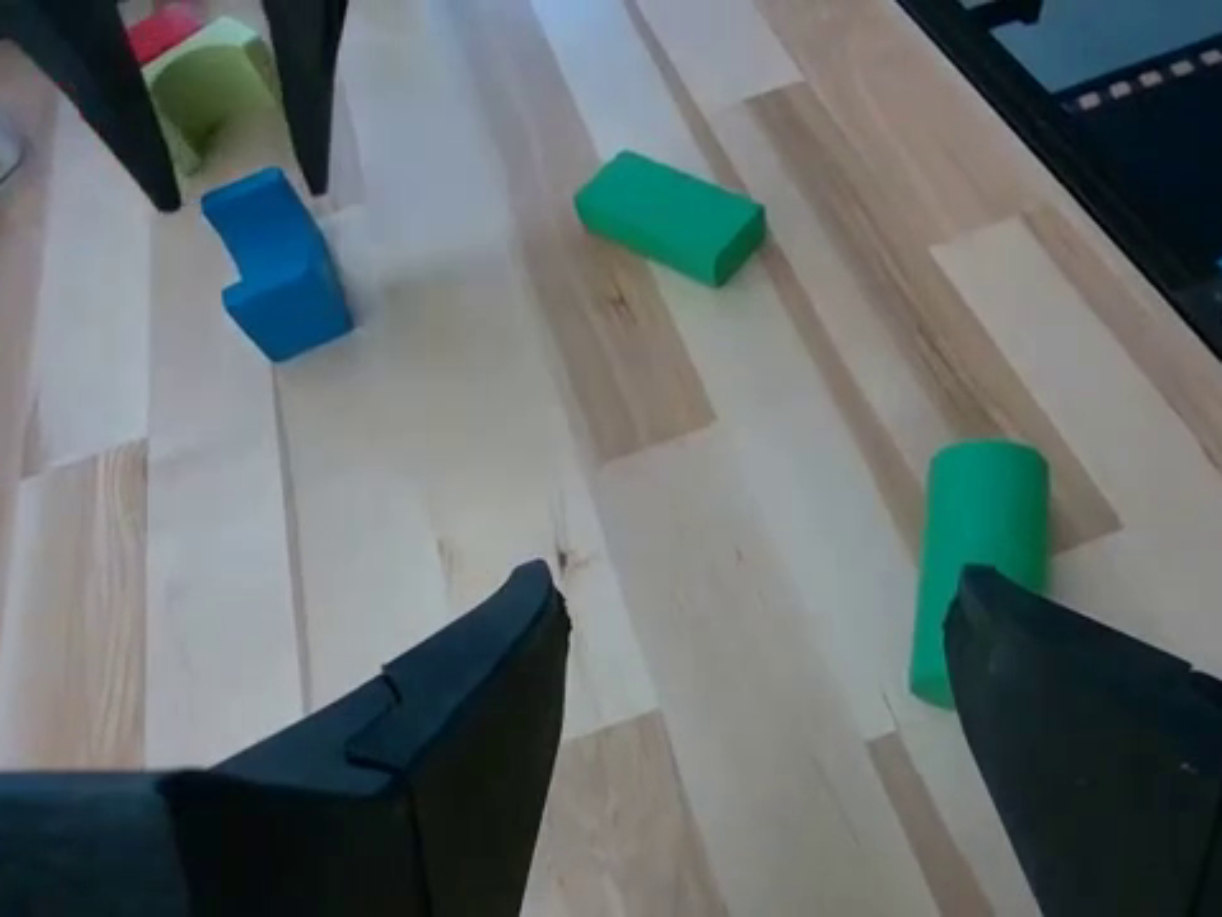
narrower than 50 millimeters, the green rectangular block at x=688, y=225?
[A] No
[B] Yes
[B]
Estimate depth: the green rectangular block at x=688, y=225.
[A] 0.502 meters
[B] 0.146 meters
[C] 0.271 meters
[C]
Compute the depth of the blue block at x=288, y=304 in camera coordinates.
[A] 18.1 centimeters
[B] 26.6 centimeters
[B]
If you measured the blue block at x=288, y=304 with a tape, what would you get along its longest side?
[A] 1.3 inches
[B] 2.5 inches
[B]
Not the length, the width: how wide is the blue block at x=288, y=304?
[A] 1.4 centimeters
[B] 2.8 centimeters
[B]
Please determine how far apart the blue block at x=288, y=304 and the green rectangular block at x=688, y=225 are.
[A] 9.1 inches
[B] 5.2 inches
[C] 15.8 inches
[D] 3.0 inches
[B]
